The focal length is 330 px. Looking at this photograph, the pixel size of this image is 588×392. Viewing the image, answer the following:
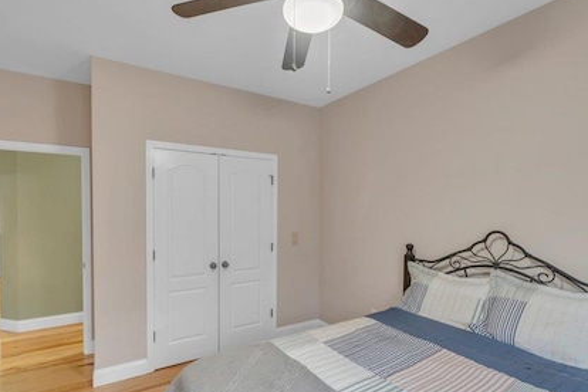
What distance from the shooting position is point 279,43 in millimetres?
2598

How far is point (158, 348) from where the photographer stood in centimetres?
303

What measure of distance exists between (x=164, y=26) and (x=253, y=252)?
87.7 inches

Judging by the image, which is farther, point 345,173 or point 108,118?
point 345,173

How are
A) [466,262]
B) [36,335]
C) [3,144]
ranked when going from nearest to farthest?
1. [466,262]
2. [3,144]
3. [36,335]

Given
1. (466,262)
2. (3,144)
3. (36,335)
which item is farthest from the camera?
(36,335)

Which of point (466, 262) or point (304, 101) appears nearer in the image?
point (466, 262)

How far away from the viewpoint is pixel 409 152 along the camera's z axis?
3.03 meters

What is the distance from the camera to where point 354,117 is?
3650mm

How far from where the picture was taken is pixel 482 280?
225 centimetres

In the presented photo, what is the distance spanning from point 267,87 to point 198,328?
8.35ft

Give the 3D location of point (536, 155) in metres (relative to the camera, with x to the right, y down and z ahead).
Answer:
(1.57, -0.25, 2.19)

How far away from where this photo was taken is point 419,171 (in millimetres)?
2930

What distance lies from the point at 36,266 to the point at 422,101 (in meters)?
4.84

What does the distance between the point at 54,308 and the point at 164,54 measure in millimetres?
3548

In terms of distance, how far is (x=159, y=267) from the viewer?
3067 millimetres

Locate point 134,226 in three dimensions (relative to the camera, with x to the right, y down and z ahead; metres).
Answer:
(-1.44, 0.29, 2.98)

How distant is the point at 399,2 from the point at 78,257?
4606 millimetres

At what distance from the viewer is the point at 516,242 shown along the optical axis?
7.37ft

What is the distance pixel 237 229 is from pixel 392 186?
164 cm

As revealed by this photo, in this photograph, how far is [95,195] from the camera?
2806 millimetres

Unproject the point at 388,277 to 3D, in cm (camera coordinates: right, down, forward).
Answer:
(92, 80, 319)
